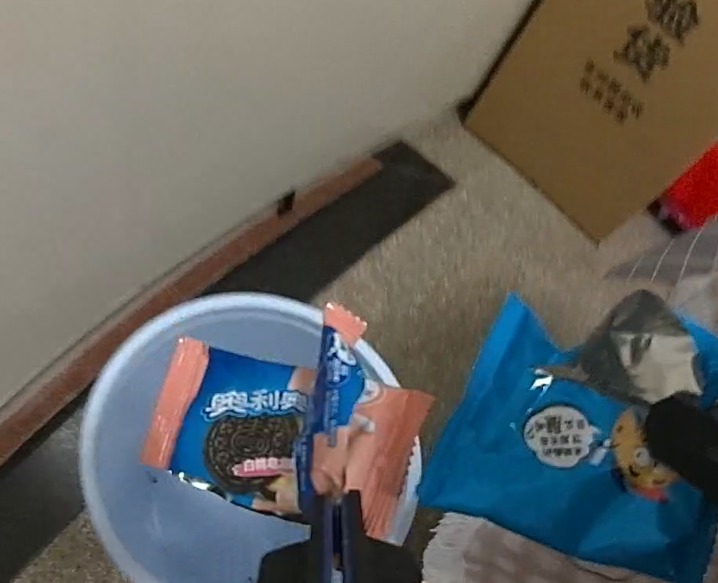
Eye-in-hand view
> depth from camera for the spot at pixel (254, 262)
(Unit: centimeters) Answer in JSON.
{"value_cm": 71.9}
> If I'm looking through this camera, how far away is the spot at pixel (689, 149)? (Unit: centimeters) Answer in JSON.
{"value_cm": 80.1}
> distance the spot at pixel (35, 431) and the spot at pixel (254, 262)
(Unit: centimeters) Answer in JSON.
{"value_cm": 39.7}
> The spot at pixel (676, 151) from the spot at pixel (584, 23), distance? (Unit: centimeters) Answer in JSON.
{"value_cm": 31.5}
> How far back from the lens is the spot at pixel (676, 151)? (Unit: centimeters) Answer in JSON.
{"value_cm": 82.3}
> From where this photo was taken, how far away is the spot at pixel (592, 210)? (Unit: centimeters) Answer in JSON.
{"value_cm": 101.9}
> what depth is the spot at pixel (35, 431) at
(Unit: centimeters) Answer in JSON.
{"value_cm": 48.3}
